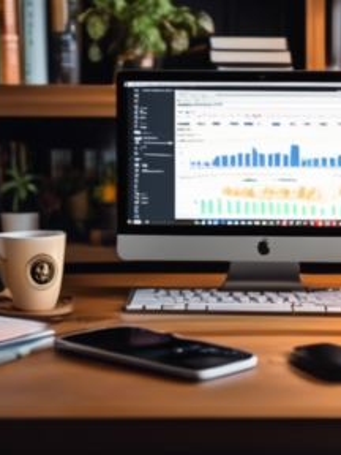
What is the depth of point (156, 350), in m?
0.844
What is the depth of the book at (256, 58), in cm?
162.7
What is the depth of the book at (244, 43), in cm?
164.7
